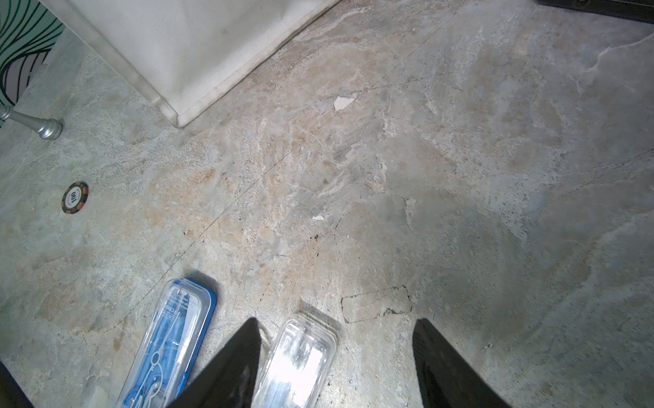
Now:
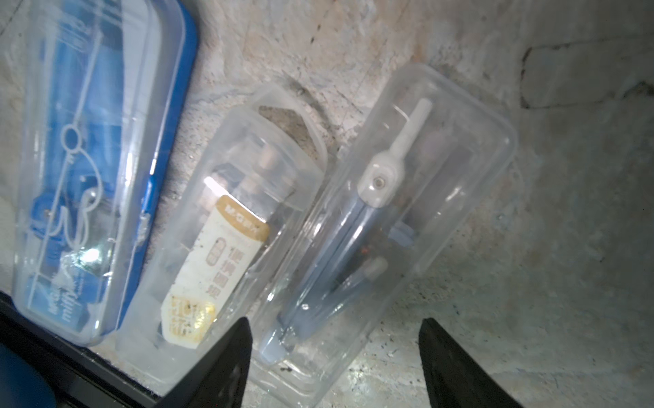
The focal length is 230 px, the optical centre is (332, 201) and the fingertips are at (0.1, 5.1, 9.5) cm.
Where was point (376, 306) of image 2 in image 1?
out of view
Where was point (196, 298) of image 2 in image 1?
out of view
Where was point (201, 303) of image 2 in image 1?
out of view
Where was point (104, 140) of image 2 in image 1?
[168, 356]
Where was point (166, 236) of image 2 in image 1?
out of view
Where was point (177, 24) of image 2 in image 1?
[208, 301]
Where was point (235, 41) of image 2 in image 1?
[230, 302]
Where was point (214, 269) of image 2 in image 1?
out of view
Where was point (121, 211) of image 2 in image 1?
[166, 395]
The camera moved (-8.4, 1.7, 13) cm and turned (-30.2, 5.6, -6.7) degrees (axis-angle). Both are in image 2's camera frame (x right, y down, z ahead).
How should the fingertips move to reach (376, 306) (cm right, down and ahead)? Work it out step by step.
In image 1: out of view, so can't triangulate
Depth by eye ≈ 10.8 cm
Right of the camera ≈ 2.1 cm
Down from the camera ≈ 4.6 cm
From the fingertips = (right, down, depth) - fingertips = (2.1, 4.6, 10.8) - (0.1, 5.1, 9.5) = (2.0, -0.5, 1.3) cm
Would closing now pinch that exact spot? maybe
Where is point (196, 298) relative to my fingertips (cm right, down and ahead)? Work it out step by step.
In image 1: out of view, so can't triangulate
Depth by eye ≈ 9.7 cm
Right of the camera ≈ -5.8 cm
Down from the camera ≈ 3.8 cm
From the fingertips = (right, down, depth) - fingertips = (-5.8, 3.8, 9.7) - (0.1, 5.1, 9.5) = (-5.9, -1.3, 0.2) cm
Would closing now pinch that exact spot? no
